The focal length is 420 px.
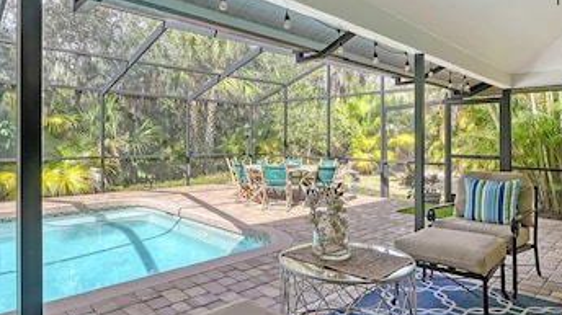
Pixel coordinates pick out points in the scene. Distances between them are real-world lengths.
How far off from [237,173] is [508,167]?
483 cm

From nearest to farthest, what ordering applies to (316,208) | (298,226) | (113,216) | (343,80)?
1. (316,208)
2. (298,226)
3. (113,216)
4. (343,80)

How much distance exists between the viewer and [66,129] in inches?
317

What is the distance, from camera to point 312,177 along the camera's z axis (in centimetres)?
829

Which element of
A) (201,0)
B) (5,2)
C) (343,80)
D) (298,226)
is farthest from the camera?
(343,80)

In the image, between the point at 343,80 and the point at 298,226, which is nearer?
the point at 298,226

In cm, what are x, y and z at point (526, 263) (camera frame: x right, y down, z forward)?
(256, 111, 451)

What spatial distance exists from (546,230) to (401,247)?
4.14 metres

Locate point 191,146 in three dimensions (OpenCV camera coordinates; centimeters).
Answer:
(-215, -27, 992)

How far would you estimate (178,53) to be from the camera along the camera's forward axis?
1059 cm

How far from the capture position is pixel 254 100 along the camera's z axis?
1081cm

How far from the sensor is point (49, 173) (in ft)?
25.6

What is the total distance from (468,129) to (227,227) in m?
5.22

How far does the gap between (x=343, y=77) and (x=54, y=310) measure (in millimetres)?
8854

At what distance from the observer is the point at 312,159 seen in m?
10.6

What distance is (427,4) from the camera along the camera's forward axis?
14.2 ft

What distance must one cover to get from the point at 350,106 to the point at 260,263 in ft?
21.2

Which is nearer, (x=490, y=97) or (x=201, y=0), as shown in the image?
(x=201, y=0)

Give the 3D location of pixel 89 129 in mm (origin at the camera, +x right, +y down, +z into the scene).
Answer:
(-3934, -567, 8343)

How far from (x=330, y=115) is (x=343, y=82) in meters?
1.08

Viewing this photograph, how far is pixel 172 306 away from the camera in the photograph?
3165 millimetres

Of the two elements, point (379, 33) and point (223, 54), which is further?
point (223, 54)

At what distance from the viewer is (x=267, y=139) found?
36.4 feet
